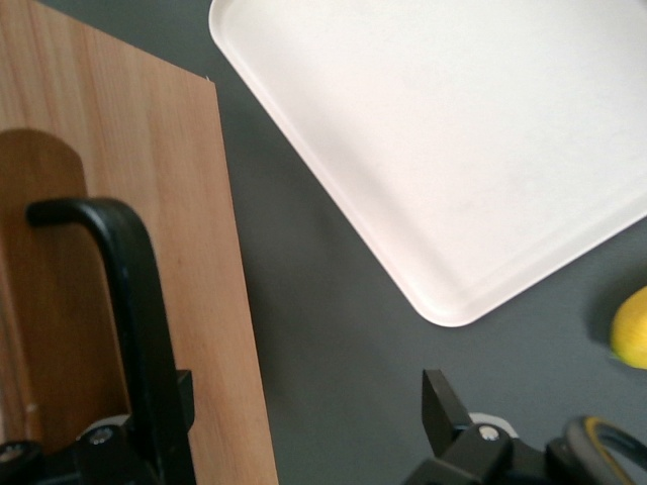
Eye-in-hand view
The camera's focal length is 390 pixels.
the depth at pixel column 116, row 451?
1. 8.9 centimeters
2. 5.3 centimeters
1
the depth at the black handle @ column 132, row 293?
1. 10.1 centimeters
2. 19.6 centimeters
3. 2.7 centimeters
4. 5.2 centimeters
1
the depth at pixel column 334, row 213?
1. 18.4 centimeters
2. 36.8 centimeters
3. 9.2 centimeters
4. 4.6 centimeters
2
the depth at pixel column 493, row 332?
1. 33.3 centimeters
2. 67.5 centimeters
1
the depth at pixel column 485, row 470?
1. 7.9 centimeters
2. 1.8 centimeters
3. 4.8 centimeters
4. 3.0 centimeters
1
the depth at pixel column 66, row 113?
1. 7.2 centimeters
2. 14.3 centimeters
2
